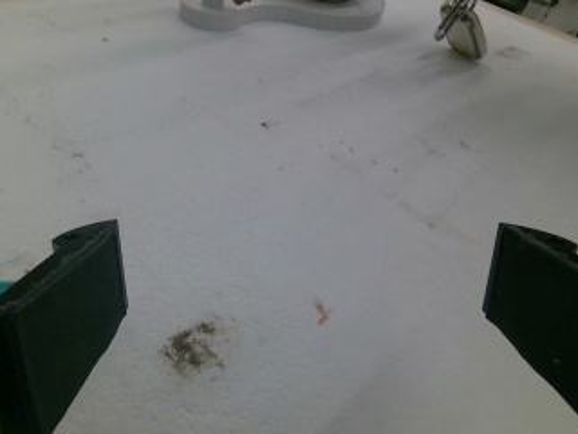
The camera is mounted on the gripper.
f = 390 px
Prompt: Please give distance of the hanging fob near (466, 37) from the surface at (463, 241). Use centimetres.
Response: 27.6 cm

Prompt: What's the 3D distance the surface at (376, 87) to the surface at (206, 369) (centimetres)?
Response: 26.8 cm

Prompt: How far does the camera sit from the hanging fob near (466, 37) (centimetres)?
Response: 40.1 cm

